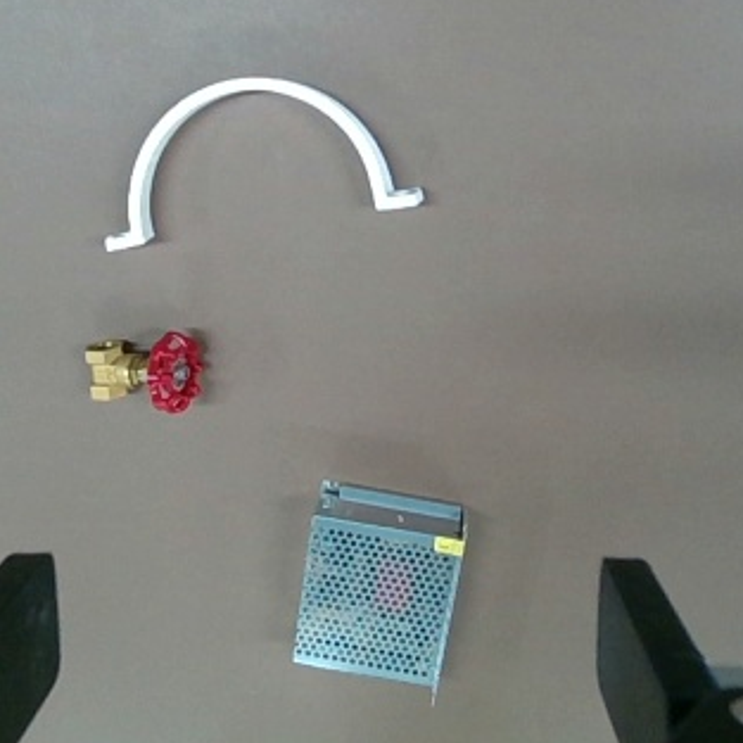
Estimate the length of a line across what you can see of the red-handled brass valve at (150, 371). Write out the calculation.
Physical size ≈ 7.2 cm
Edges: (91, 371), (200, 371)
Size in the image = 200 − 91 = 109 px
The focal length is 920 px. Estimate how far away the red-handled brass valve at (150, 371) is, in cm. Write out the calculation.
Distance = focal length × physical size ÷ size in the image = 920 × 7.2 ÷ 109 = 60.8 cm
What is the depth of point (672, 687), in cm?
11.5
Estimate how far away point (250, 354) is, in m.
0.61
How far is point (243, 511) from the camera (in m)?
0.63
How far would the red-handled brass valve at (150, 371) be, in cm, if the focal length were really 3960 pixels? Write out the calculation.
Distance = focal length × physical size ÷ size in the image = 3960 × 7.2 ÷ 109 = 261.6 cm
